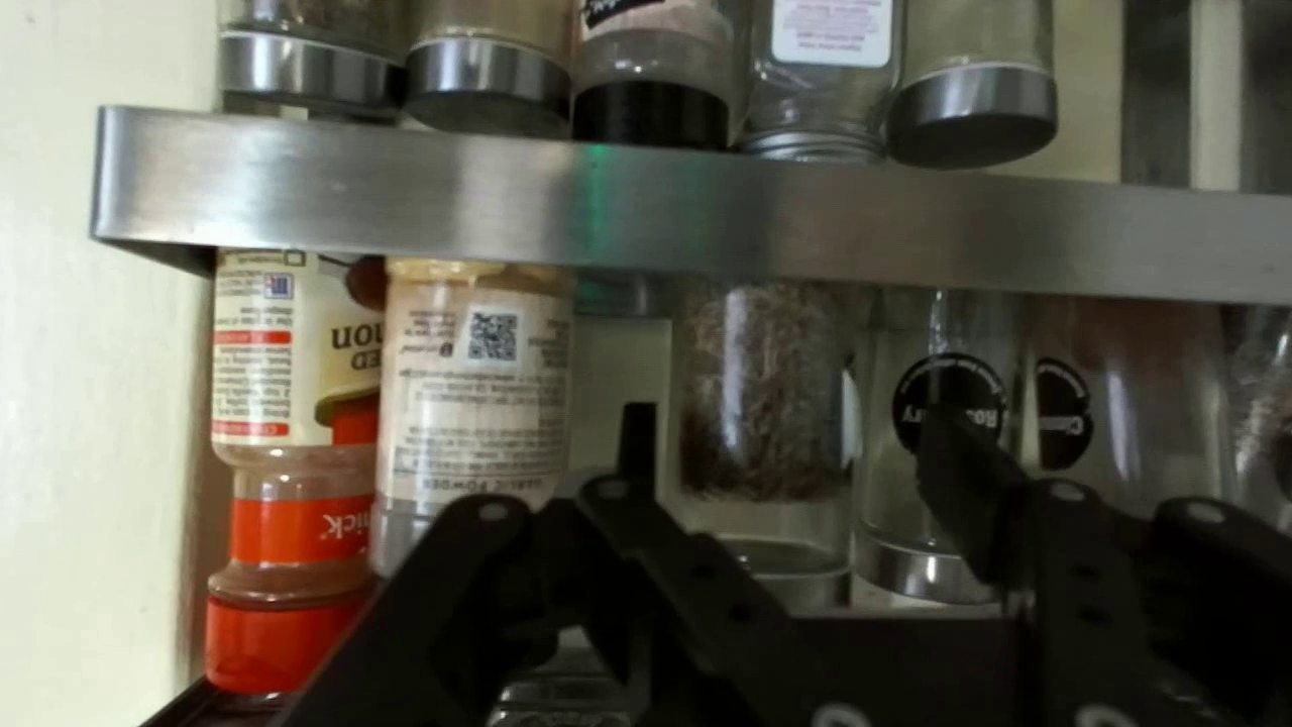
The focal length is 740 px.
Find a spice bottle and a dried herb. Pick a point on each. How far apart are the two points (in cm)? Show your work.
Spice bottle: at (477, 314), depth ≈ 15.7 cm
Dried herb: at (760, 365), depth ≈ 15.4 cm
Gap across the image ≈ 6.0 cm
Depth gap = 15.7 - 15.4 = 0.3 cm
Distance = √(gap across the image² + depth gap²) = √(6.0² + 0.3²) = 6.0 cm
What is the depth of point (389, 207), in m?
0.141
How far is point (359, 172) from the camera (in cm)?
14.0
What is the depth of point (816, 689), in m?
0.073
